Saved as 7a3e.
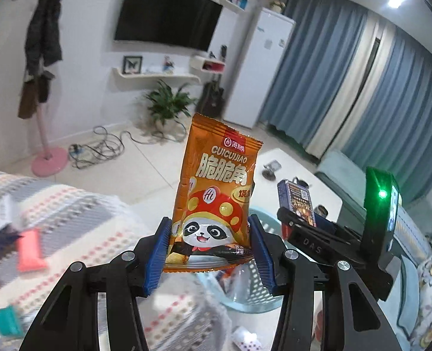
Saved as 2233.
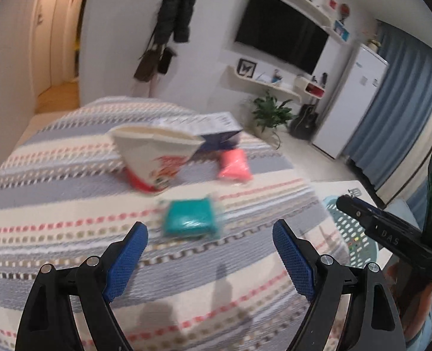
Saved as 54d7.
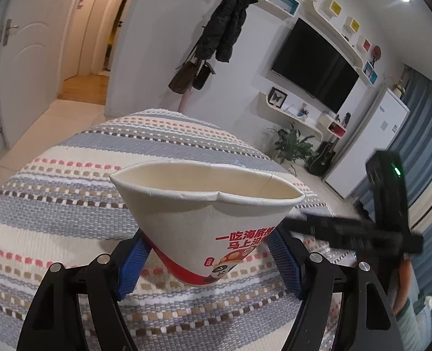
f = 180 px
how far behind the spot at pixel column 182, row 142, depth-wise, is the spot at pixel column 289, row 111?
approximately 1.47 m
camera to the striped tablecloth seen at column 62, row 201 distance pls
approximately 0.13 m
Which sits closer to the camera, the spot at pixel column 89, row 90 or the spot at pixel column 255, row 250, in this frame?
the spot at pixel column 255, row 250
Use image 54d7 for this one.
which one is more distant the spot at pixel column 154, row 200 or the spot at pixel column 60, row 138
the spot at pixel column 60, row 138
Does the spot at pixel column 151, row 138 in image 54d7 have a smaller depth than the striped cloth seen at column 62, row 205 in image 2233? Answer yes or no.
no
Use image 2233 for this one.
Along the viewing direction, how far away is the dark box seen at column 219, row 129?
approximately 0.24 m
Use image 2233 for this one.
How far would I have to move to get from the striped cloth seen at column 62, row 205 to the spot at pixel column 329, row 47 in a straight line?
approximately 2.64 m
